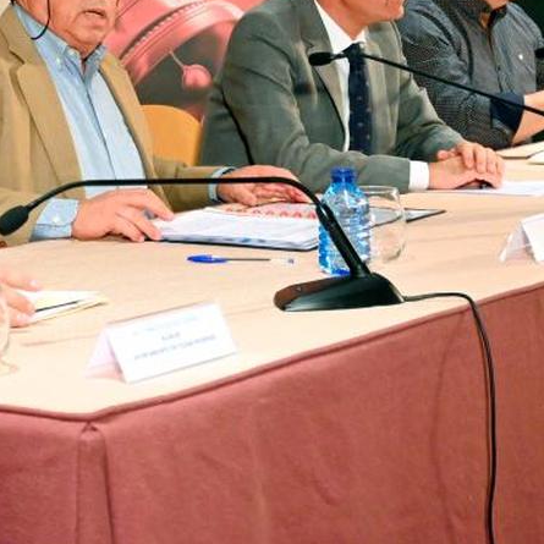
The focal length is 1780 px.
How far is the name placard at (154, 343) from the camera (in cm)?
176.4
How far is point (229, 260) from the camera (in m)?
2.567
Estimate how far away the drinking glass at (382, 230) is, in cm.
253.7
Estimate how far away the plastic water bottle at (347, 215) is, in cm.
249.6
